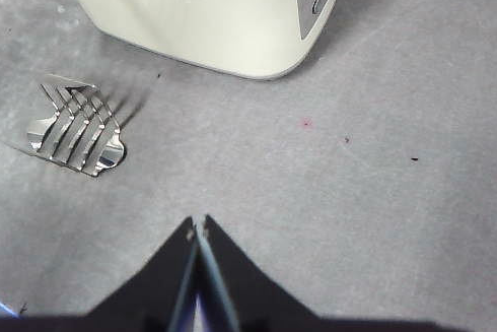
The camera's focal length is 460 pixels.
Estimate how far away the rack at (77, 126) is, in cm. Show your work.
True size ≈ 9.2 cm
Edges: (68, 168), (93, 85)
Apparent size = √((93 - 68)² + (168 - 85)²) = 87 px
Depth = focal length · true size / apparent size = 460 · 9.2 / 87 = 48.6 cm
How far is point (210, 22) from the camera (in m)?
0.36
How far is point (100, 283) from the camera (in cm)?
38.8
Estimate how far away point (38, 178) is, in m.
0.45
